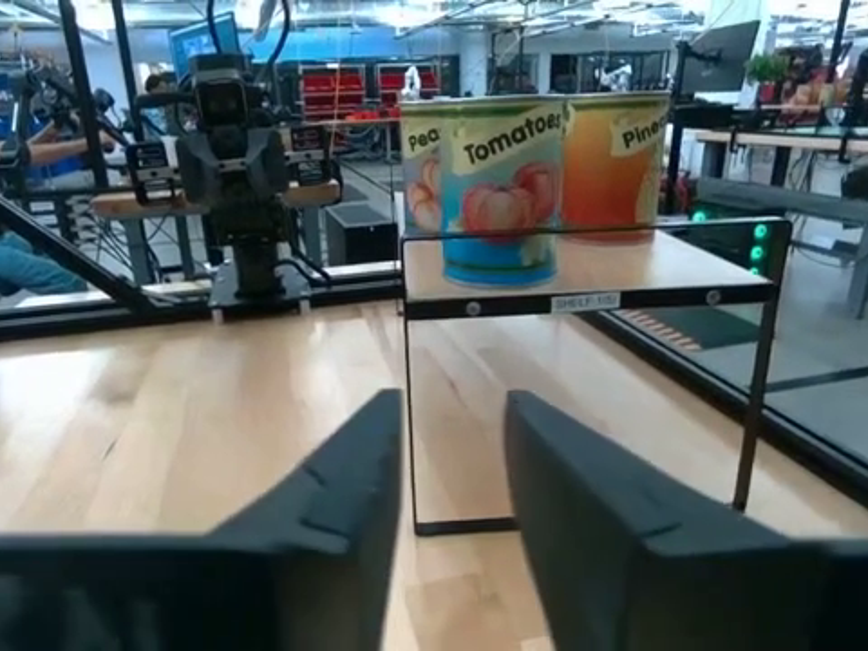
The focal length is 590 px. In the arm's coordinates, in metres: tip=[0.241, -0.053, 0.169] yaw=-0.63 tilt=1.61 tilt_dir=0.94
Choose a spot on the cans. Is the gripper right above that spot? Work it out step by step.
Cans: pixel (505, 190)
Going straight down, the gripper lands: below the picture
Gap right in the picture ≈ 0.043 m
Gap up in the picture ≈ 0.214 m
Picture right, in the arm's axes = (cos(yaw), sin(yaw)) = (cos(-0.63), sin(-0.63)) = (0.808, -0.589)
Picture up, in the arm's axes = (-sin(yaw), cos(yaw)) = (0.589, 0.808)
Move = gap right · picture right + gap up · picture up = 0.043 · (0.808, -0.589) + 0.214 · (0.589, 0.808) = (0.161, 0.148) m
Goal = tip + move = (0.241, -0.053) + (0.161, 0.148) = (0.402, 0.095) m
Length of the move = √(0.161² + 0.148²) = 0.219 m
Lined up (within 0.02 m)? 0.219 ≥ 0.02, so no
